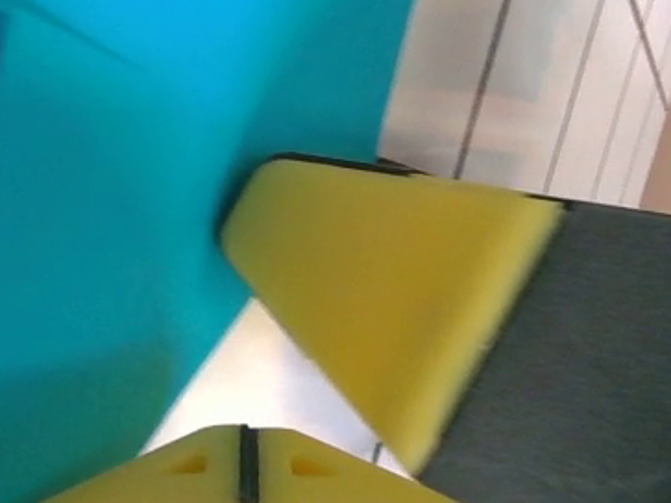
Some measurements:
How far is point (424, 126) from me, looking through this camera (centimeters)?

15.8 cm

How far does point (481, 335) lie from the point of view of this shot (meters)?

0.084 m

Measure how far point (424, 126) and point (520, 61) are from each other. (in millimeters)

60 mm

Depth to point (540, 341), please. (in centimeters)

8.6 cm

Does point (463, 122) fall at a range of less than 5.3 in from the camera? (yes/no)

no

